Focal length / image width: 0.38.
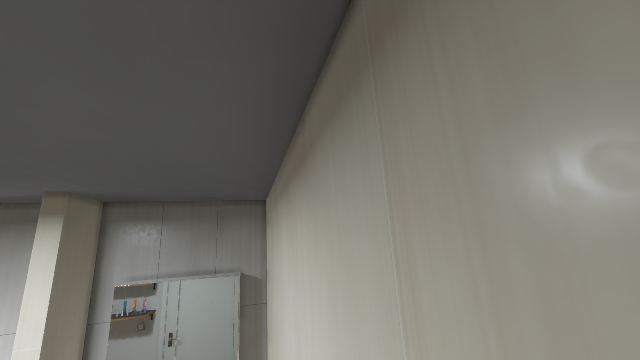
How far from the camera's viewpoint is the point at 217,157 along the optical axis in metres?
0.849

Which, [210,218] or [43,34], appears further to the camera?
[210,218]

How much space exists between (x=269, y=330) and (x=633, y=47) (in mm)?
1627

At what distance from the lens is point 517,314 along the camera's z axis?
12.0 cm

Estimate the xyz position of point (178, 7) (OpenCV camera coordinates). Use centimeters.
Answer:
(-17.3, -21.1, 31.2)

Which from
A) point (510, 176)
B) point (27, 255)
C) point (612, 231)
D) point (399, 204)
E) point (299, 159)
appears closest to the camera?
point (612, 231)

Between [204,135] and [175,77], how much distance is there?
249 millimetres

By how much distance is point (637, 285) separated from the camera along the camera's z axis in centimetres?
8.3

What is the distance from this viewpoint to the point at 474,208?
0.143 m

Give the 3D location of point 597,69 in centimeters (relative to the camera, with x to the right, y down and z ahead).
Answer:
(10.1, -4.0, 9.3)

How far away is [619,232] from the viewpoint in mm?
87

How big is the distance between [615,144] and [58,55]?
592 millimetres

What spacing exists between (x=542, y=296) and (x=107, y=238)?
188.3 cm

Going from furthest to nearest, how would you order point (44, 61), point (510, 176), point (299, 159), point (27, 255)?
point (27, 255) → point (299, 159) → point (44, 61) → point (510, 176)

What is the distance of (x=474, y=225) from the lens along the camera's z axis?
0.468ft

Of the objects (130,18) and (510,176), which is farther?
(130,18)

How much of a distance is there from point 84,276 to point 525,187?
183.5 centimetres

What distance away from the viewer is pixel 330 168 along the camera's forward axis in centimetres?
39.2

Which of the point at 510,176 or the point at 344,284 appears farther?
the point at 344,284

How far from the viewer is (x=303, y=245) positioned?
1.886ft

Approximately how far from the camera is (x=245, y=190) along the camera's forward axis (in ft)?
4.566

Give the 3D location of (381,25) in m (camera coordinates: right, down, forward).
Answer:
(0.059, -0.148, 0.245)

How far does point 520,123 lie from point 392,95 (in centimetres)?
12.0
